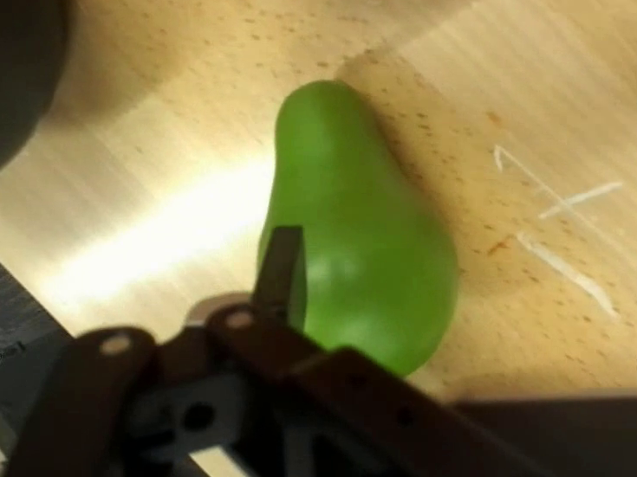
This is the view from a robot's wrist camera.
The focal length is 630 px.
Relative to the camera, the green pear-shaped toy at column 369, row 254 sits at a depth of 18.8 cm.
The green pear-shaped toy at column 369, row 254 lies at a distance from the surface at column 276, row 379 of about 9.4 cm.
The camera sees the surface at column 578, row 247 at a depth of 19.7 cm.
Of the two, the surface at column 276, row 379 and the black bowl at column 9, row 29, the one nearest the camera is the surface at column 276, row 379.
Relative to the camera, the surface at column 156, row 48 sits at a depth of 25.3 cm.
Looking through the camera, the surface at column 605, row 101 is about 17.5 cm away.
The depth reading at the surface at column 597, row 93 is 17.5 cm.
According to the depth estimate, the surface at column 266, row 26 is 22.3 cm from the camera.
